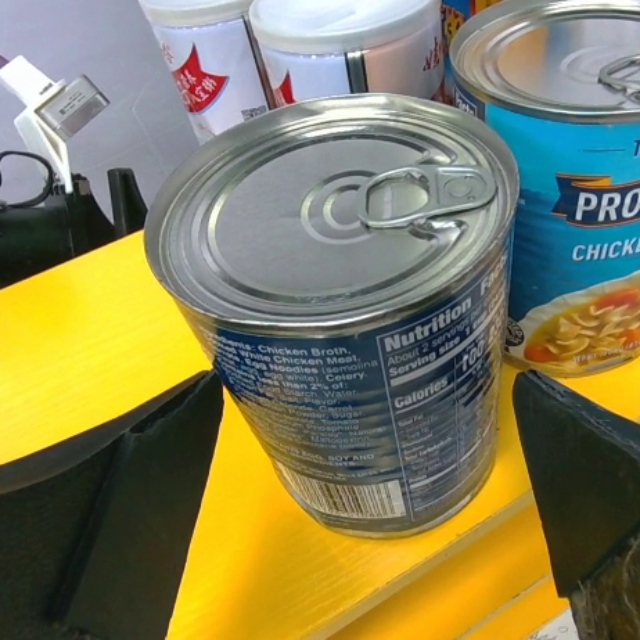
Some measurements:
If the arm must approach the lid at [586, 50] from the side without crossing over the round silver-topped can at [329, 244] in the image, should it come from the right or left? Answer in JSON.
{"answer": "right"}

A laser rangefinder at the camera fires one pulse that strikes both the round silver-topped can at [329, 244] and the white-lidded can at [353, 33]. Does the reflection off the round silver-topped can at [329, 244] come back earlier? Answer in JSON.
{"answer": "yes"}

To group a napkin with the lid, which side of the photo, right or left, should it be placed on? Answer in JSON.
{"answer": "right"}

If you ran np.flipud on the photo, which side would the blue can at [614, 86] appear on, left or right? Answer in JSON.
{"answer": "right"}

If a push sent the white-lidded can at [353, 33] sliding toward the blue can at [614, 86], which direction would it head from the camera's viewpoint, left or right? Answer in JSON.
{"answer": "right"}

